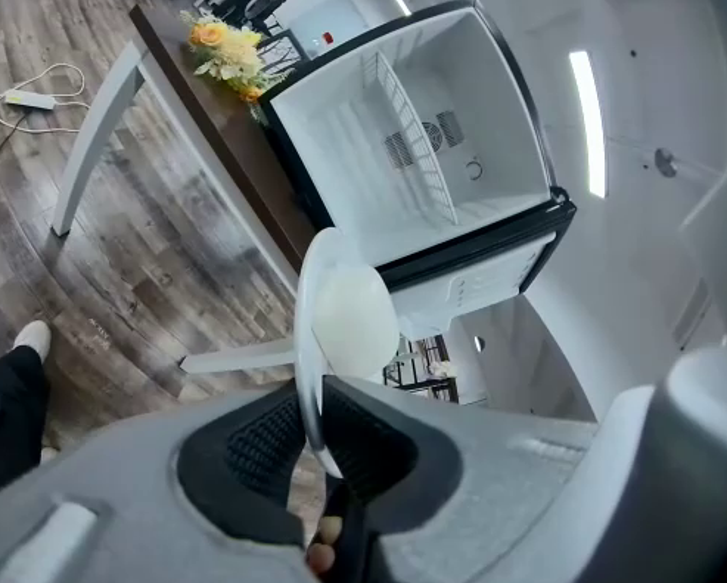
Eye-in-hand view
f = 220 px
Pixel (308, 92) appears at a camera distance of 12.8 inches.
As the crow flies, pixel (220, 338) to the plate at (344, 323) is 42.3 inches.
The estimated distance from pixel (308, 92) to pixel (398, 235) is 14.3 inches.
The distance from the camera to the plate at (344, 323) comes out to 5.3 inches.
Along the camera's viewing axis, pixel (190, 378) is 28.9 inches out.
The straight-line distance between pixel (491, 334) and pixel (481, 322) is 13.4 inches.
